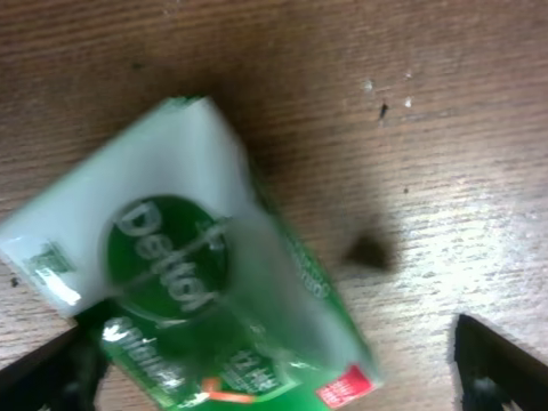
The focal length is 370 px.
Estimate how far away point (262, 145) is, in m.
0.099
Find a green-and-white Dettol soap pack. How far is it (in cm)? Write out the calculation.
Location: (152, 244)
Endpoints: (109, 357), (289, 231)
Span in pixels = √((289 − 109)² + (357 − 231)²) = 220 px
Physical span ≈ 4.9 cm
Depth = focal length × physical span / span in pixels = 370 × 4.9 / 220 = 8.2 cm
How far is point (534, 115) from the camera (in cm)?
9.9
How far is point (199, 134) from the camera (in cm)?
7.4
